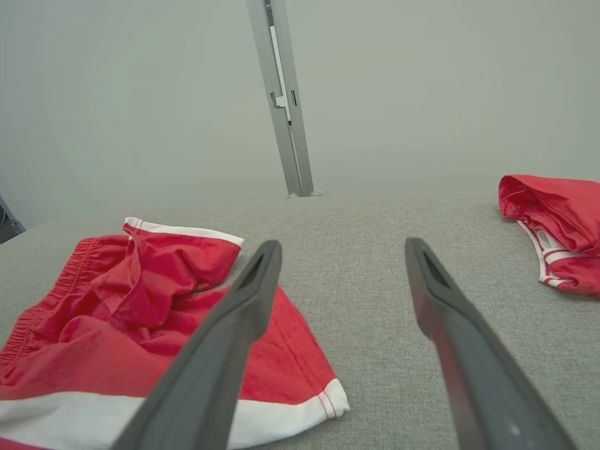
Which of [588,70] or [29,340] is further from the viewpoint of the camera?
[588,70]

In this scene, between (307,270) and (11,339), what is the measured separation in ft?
0.878

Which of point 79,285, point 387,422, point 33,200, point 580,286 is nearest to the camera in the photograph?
point 387,422

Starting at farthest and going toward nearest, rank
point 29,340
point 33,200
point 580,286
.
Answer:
point 33,200 > point 29,340 > point 580,286

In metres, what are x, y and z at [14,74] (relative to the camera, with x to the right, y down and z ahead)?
(-0.755, -0.399, 0.860)

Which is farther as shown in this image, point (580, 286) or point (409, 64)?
point (409, 64)

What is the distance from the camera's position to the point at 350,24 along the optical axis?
0.637m

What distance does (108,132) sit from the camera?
2.923ft

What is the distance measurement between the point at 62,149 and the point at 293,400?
1.058 meters

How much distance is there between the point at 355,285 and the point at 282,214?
0.642ft

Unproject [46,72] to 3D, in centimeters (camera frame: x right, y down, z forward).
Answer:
(-65.3, -39.4, 83.9)

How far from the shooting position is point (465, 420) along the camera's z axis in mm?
58

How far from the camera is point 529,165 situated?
2.243 ft

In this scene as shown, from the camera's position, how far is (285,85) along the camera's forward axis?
731 millimetres

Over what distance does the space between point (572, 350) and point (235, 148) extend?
79.1cm

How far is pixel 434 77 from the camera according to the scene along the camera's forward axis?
645 millimetres

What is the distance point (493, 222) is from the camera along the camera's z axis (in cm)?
34.5

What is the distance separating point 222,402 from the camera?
0.064 metres

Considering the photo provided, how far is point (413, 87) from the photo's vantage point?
66.5 centimetres

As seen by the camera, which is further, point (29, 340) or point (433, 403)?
point (29, 340)

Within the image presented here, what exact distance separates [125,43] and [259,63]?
327mm

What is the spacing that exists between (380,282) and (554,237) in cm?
17.1

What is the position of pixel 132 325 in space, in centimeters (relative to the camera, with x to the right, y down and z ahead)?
(-13.1, 7.9, 25.6)
